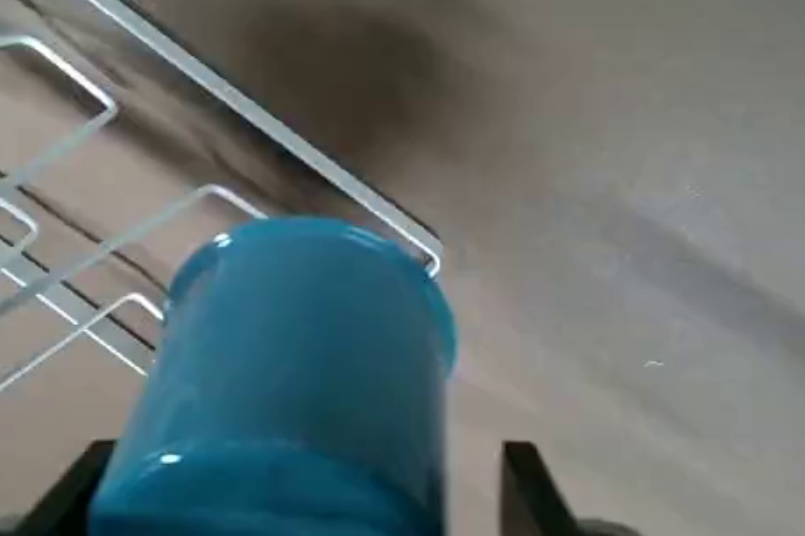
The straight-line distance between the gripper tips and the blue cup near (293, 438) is 53 millimetres.
